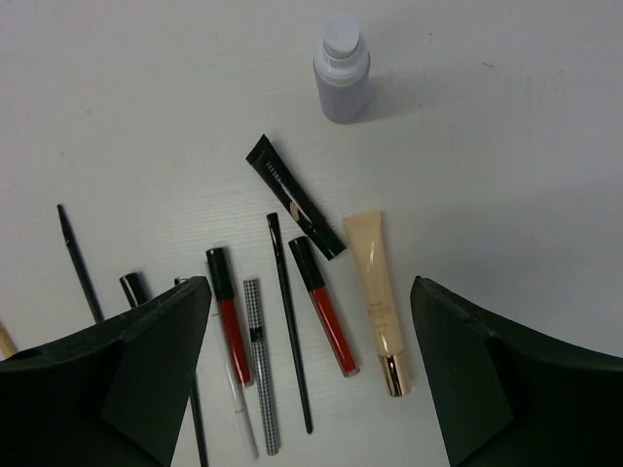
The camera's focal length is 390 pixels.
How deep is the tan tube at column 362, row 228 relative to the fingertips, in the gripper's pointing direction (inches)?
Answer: 3.7
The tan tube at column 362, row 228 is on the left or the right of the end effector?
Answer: right
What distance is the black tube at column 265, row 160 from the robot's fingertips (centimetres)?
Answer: 14.0
